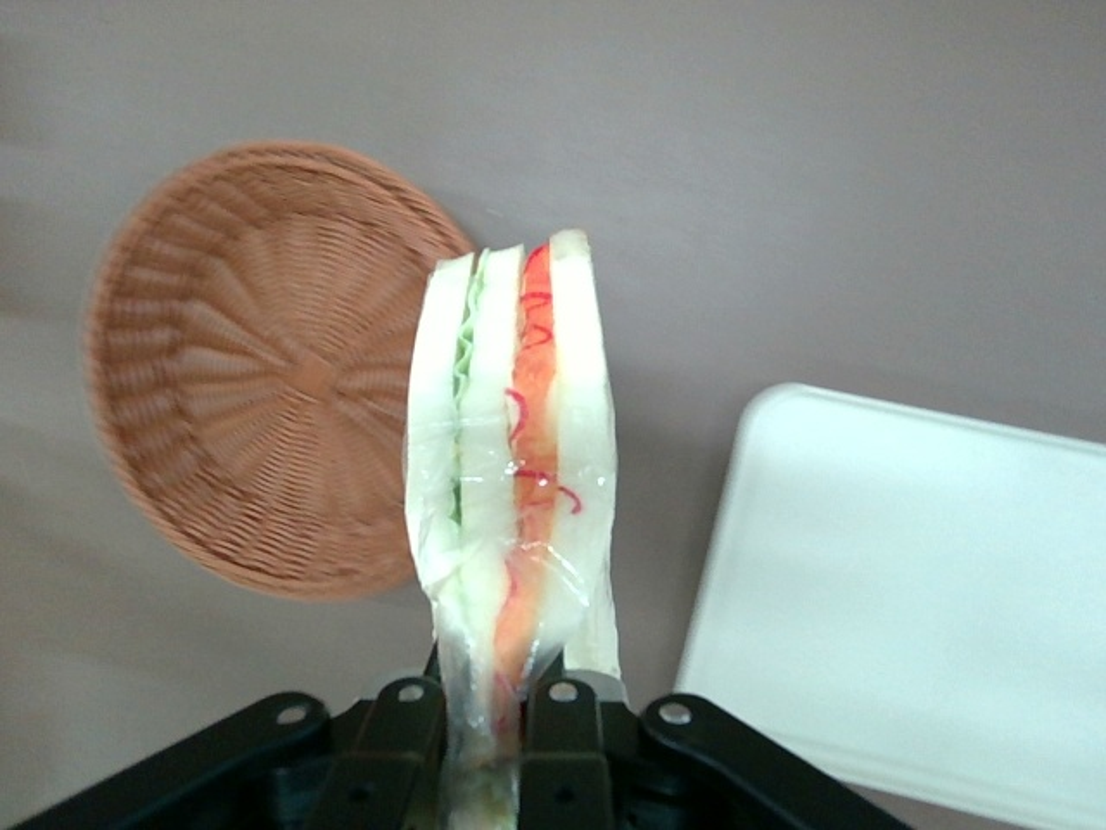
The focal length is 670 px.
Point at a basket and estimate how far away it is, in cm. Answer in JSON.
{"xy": [260, 372], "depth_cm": 47.0}
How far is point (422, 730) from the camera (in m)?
0.11
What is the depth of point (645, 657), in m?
0.48
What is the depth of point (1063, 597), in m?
0.44
